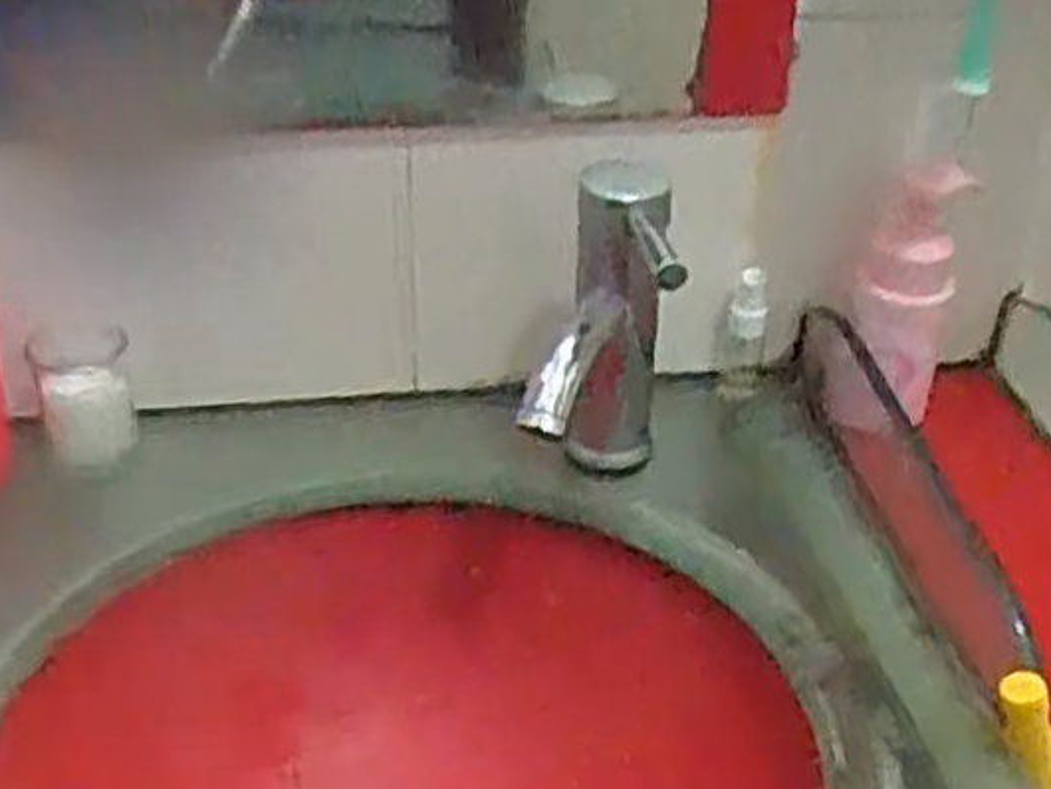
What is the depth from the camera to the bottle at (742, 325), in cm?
83.6
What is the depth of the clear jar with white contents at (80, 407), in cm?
73.9
